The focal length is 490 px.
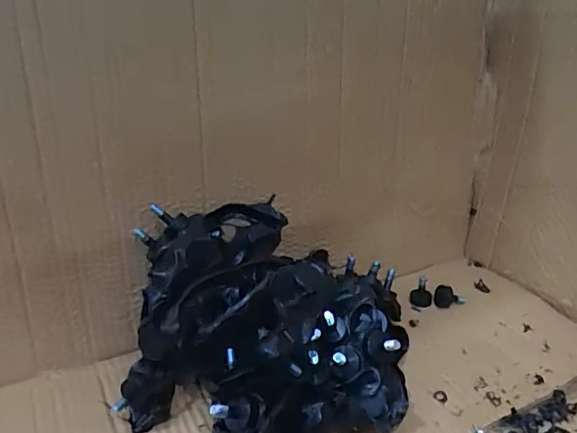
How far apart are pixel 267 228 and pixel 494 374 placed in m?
0.25

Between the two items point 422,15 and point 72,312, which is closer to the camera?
point 72,312

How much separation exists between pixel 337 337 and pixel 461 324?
0.639 ft

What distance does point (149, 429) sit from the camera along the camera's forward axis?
38.5 cm

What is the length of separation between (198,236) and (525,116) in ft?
1.46

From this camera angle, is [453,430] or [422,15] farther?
[422,15]

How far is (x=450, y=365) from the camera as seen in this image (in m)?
0.46

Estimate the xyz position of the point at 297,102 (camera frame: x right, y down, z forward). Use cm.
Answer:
(1.0, -11.9, 51.6)

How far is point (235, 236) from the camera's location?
0.43 metres

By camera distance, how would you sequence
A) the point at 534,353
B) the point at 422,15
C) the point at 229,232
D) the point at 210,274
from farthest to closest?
the point at 422,15
the point at 534,353
the point at 229,232
the point at 210,274

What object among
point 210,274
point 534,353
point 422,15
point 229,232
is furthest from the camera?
point 422,15

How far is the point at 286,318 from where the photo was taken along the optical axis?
362 mm

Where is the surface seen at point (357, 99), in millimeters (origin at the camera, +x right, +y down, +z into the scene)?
(78, -133, 558)

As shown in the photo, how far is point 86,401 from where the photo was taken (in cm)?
41.6

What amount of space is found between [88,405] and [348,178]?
36.0 cm

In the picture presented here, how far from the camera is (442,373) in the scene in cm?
45.3

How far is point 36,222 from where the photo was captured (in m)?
0.41

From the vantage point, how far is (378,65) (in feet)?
1.83

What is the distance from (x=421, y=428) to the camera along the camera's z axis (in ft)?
1.30

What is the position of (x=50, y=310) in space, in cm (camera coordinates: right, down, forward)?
(-20.9, 8.3, 44.0)

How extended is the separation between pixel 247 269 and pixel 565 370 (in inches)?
12.66

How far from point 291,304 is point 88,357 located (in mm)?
217

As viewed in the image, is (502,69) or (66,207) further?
(502,69)
